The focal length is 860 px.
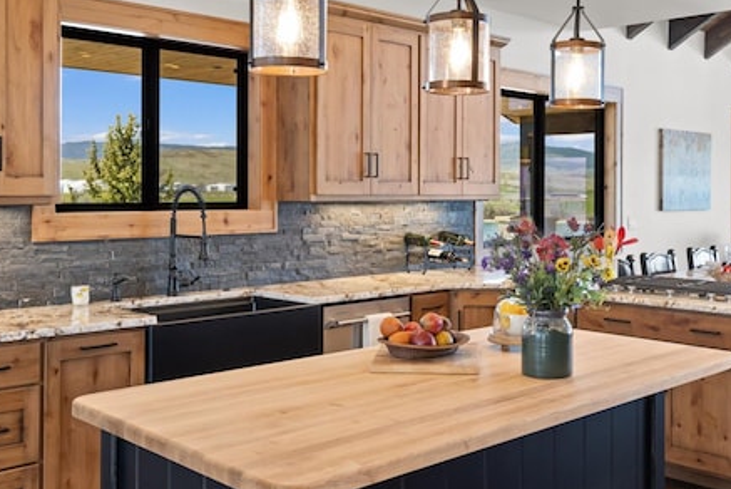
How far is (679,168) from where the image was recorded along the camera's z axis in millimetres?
7917

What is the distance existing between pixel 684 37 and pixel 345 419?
6.69 metres

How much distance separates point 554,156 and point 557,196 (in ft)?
1.11

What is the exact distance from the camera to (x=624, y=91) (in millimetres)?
7341

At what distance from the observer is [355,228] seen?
535 centimetres

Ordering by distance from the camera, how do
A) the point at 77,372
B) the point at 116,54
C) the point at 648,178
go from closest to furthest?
the point at 77,372
the point at 116,54
the point at 648,178

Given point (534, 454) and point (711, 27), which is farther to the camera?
point (711, 27)

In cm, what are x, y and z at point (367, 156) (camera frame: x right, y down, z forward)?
(1, -50, 493)

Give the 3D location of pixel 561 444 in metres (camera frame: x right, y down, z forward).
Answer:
(0.55, 0.56, 2.42)

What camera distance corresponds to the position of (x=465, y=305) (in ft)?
15.8

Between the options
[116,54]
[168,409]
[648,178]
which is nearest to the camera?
[168,409]

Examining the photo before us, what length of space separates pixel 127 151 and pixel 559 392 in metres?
2.91

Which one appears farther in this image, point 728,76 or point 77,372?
point 728,76

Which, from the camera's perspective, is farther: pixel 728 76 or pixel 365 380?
pixel 728 76

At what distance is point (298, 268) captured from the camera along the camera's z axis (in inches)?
200

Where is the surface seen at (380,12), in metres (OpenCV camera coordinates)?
(0.09, -1.32, 4.91)

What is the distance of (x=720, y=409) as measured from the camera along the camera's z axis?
3.88 m

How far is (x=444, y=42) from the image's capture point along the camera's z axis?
2.42 metres

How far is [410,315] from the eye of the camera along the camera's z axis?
4691 mm

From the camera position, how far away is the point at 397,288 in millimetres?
4681

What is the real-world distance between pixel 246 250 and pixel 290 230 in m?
0.32

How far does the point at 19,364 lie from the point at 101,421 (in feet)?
4.37

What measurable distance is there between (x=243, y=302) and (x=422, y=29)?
1.98 meters
